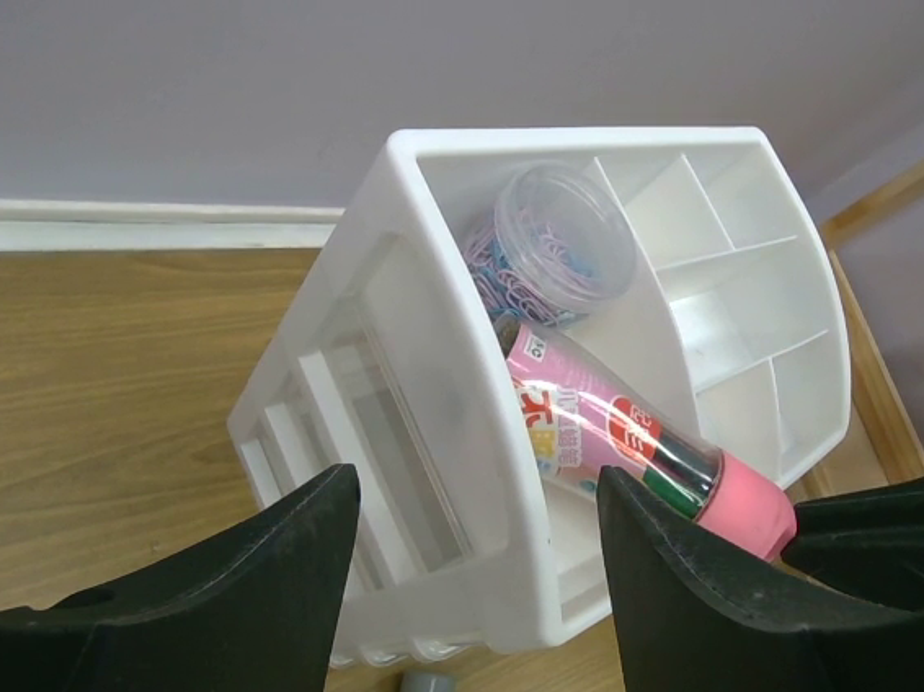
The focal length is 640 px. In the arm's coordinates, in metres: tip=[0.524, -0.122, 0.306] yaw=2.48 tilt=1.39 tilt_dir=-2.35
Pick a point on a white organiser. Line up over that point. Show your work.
White organiser: pixel (381, 376)
Going straight down, the gripper lands at: (242, 627)
Offset right in the picture ≈ 0.002 m
Offset up in the picture ≈ 0.069 m
Picture right, in the arm's axes = (cos(yaw), sin(yaw)) = (cos(2.48), sin(2.48)) = (-0.789, 0.614)
Picture up, in the arm's axes = (-sin(yaw), cos(yaw)) = (-0.614, -0.789)
Move = offset right × picture right + offset up × picture up = 0.002 × (-0.789, 0.614) + 0.069 × (-0.614, -0.789) = (-0.044, -0.053) m
New position = tip + move = (0.524, -0.122) + (-0.044, -0.053) = (0.480, -0.175) m
Length of the move = √((-0.044)² + (-0.053)²) = 0.069 m
Lined up already (within 0.02 m)? 0.069 ≥ 0.02, so no
